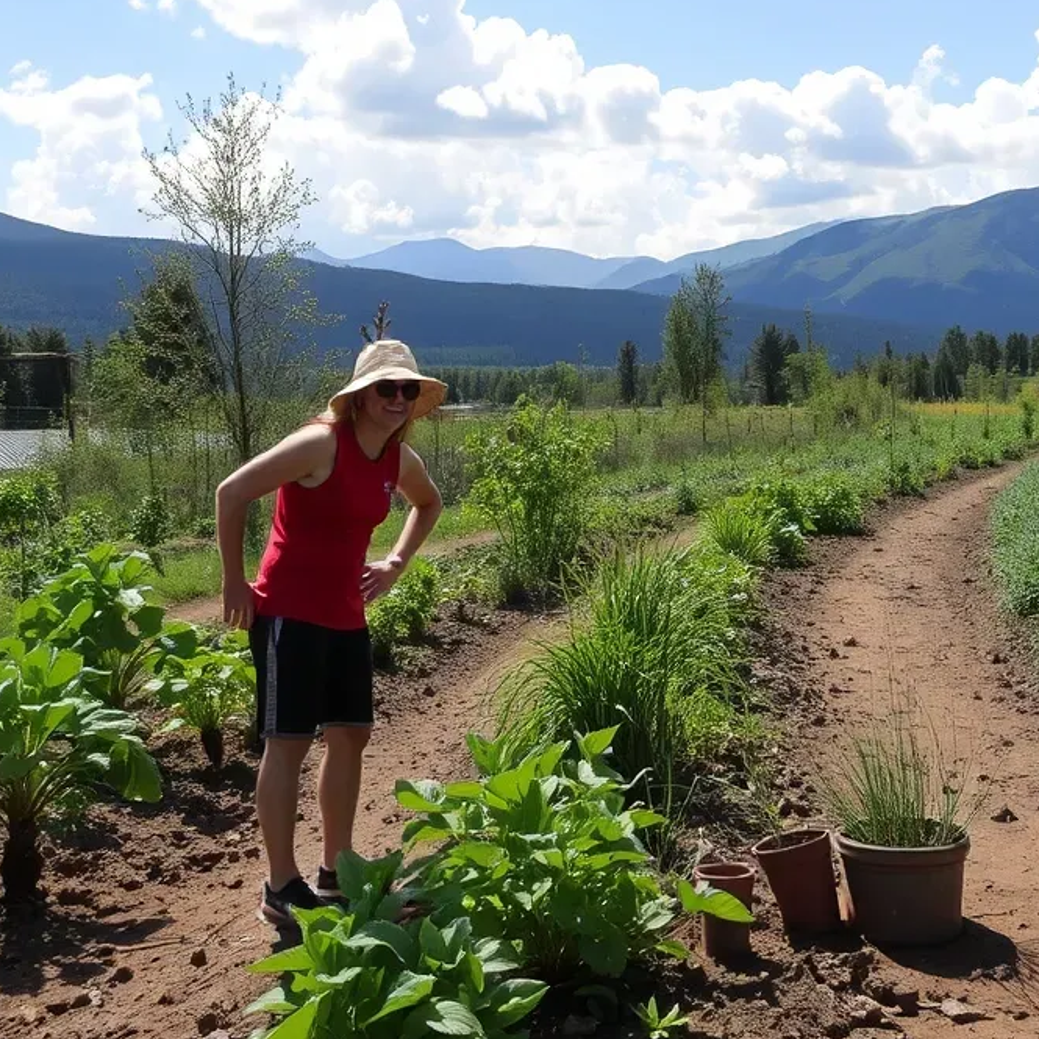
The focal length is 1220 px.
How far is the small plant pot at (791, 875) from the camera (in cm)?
373.4
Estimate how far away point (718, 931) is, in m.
3.50
